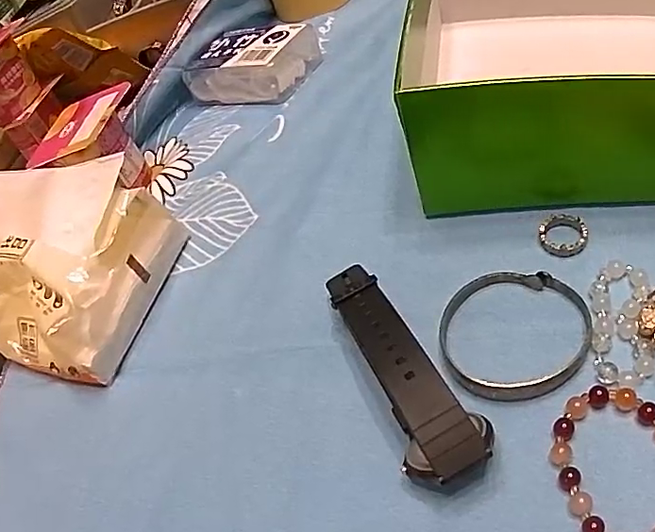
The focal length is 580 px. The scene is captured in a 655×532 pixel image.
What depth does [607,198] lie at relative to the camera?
0.245 metres

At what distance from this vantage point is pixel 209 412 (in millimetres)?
244

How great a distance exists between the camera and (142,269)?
286 millimetres

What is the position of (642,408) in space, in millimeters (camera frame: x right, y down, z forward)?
(111, 49, 179)

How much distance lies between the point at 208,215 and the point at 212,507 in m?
0.166

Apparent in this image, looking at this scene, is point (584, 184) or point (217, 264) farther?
point (217, 264)

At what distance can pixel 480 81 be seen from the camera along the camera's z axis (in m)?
0.215

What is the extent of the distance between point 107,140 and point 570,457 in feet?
1.020

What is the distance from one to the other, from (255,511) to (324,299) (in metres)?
0.098

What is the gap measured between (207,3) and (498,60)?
0.740 feet

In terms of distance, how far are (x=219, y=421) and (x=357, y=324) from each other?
3.00 inches

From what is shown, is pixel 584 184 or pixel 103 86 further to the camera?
pixel 103 86

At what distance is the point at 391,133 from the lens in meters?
0.327

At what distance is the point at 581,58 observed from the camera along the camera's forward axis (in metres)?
0.329

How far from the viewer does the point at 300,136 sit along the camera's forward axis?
0.352 m

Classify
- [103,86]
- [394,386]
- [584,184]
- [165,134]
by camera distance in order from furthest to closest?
[103,86], [165,134], [584,184], [394,386]

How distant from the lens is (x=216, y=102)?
41.6 centimetres

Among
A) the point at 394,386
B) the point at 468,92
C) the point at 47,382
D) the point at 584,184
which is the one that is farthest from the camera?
the point at 47,382

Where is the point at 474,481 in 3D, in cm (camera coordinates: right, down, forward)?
(5.0, 7.5, 18.8)

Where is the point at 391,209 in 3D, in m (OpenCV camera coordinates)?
(0.031, -0.028, 0.286)

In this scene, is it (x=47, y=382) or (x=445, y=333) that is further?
(x=47, y=382)

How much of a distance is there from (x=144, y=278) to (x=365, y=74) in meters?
0.197

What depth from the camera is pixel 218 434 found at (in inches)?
9.30
